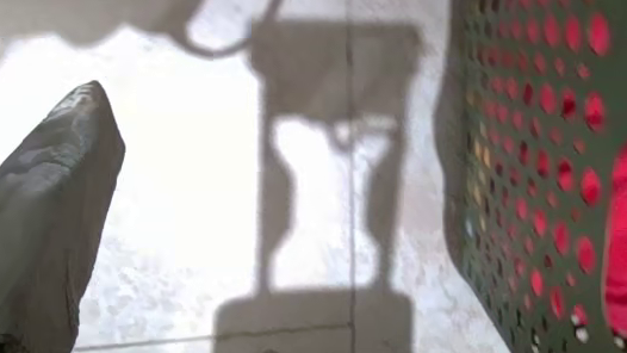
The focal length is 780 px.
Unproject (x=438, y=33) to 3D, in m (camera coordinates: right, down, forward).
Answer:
(0.114, -0.131, 0.706)

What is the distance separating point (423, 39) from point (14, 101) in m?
0.36

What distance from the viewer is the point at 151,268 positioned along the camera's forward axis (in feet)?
2.28

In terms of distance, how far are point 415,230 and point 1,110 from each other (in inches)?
14.98

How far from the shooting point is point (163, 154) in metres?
0.68

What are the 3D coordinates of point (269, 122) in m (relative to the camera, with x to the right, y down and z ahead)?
(-0.038, -0.049, 0.692)

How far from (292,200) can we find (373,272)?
0.10 meters

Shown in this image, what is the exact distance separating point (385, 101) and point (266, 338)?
24.4cm

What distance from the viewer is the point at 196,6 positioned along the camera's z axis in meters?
0.66

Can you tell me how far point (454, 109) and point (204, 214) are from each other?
24.9 centimetres

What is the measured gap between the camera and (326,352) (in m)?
0.73

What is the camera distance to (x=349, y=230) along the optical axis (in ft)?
2.37

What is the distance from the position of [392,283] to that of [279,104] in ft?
0.66

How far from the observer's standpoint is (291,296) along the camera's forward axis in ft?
2.37

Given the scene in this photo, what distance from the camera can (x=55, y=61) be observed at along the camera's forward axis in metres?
0.65

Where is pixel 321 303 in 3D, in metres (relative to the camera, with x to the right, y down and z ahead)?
(0.007, 0.118, 0.730)

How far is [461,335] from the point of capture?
75.1 cm

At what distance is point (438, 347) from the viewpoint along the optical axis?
751 millimetres
